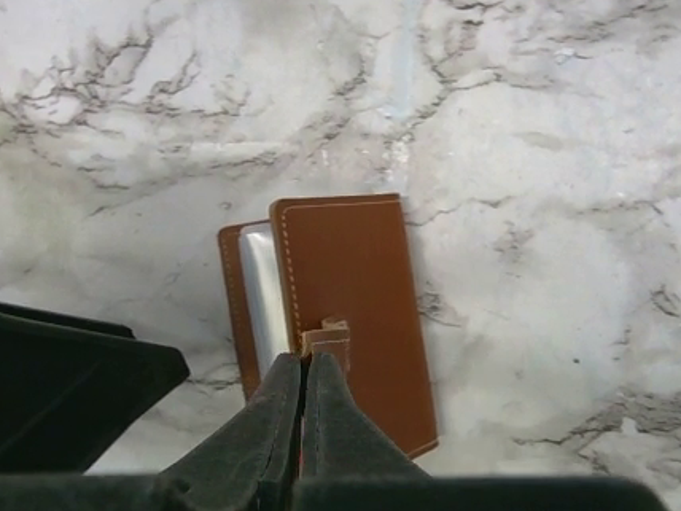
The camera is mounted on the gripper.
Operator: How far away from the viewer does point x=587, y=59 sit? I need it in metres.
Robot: 0.243 m
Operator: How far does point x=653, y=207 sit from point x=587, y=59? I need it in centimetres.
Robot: 6.2 cm
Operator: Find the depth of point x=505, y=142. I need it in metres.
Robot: 0.252 m
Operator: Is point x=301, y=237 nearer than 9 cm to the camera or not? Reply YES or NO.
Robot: NO
